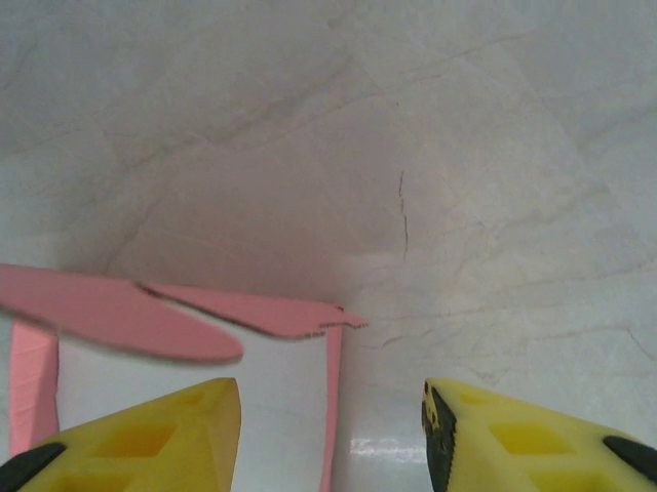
Estimate how far from the lens pixel [267, 122] is.
(a) 12 cm
(b) 22 cm
-> (b)
Find the distance between pixel [48, 452] and the camera.
(a) 6 cm
(b) 13 cm
(c) 1 cm
(d) 3 cm
-> (a)
From this vantage point, how far off is pixel [597, 52]?
(a) 9 cm
(b) 4 cm
(c) 2 cm
(d) 18 cm
-> (d)
the camera and pixel [45, 83] more than 21 cm apart?
(a) No
(b) Yes
-> (b)
